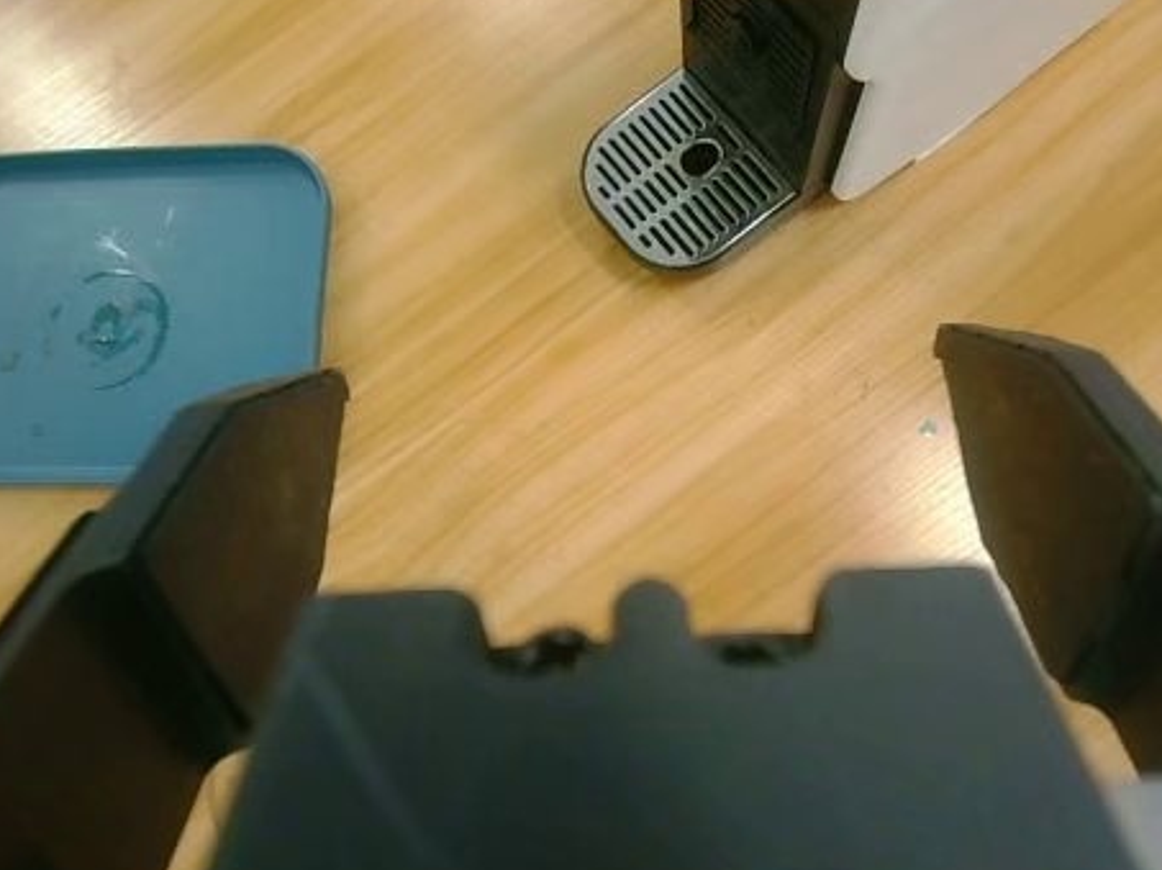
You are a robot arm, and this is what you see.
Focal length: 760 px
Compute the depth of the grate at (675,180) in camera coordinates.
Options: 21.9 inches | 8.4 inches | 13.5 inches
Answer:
13.5 inches
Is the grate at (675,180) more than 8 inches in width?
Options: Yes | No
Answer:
No
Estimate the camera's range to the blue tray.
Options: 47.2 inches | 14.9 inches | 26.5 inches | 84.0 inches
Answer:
14.9 inches
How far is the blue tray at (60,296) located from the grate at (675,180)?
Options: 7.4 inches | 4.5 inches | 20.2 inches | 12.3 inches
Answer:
12.3 inches
